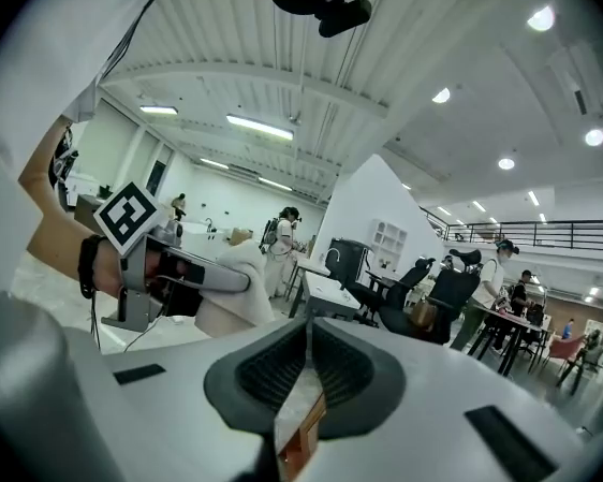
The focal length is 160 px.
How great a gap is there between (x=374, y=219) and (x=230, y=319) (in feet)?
14.44

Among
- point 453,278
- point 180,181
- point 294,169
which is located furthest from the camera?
point 180,181

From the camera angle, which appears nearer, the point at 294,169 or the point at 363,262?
the point at 363,262

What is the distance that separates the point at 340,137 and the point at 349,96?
1.07m

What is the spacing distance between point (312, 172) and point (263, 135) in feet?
6.01

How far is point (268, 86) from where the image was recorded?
180.8 centimetres

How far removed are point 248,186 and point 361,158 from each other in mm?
4787

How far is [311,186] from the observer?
5491 mm

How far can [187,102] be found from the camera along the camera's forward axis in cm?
245.9

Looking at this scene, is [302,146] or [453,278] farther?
[302,146]

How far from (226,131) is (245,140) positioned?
60.4cm

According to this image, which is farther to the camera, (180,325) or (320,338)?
(180,325)

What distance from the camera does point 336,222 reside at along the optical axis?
11.051 feet

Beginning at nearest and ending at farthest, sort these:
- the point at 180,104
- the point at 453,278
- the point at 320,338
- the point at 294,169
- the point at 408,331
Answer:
the point at 320,338 → the point at 408,331 → the point at 453,278 → the point at 180,104 → the point at 294,169

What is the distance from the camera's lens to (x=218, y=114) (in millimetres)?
2818

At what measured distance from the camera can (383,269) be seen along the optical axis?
13.415ft

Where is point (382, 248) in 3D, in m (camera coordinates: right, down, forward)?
(2.208, 0.219, 4.114)

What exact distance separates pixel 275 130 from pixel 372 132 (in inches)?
62.99

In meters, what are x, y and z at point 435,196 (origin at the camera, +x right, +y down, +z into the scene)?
(5.853, -1.889, 5.663)

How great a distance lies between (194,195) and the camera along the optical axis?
5916mm

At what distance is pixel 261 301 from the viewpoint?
225 millimetres

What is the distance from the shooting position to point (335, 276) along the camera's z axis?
264.2 cm

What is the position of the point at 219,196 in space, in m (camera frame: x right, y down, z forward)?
(-3.305, -1.737, 5.987)
